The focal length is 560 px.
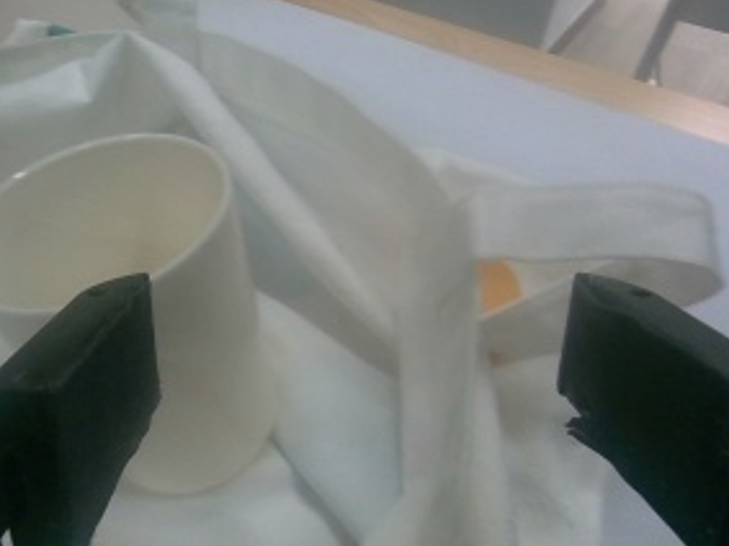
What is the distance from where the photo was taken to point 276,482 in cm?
19.2

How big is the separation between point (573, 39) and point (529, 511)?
2.075 m

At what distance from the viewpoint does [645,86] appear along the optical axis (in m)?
0.471

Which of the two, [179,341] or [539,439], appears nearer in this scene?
[179,341]

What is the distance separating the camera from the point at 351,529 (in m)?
0.182

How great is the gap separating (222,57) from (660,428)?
0.735 feet

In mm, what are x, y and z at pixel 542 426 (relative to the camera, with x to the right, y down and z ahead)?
(65, 57, 214)

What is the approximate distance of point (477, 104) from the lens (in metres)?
0.395

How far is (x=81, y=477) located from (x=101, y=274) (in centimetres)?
12.6

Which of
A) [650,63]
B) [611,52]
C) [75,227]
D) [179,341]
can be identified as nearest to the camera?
[179,341]

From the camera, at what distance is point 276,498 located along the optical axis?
0.189 metres

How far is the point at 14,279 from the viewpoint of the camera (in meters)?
0.151

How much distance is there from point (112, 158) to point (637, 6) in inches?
99.19

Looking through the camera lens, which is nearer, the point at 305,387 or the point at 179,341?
the point at 179,341

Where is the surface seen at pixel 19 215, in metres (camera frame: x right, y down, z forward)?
(-0.100, -0.017, 0.153)

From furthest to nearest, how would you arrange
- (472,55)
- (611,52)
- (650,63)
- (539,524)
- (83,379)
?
1. (611,52)
2. (650,63)
3. (472,55)
4. (539,524)
5. (83,379)

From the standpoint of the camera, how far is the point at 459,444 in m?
0.170

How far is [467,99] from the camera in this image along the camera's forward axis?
0.397 m

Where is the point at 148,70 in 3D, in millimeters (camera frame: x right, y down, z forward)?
(-90, -84, 225)

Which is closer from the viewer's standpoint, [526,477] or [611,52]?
[526,477]

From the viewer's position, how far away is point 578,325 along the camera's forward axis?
93mm

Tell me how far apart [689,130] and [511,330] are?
0.307 m

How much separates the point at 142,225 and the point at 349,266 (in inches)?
3.23
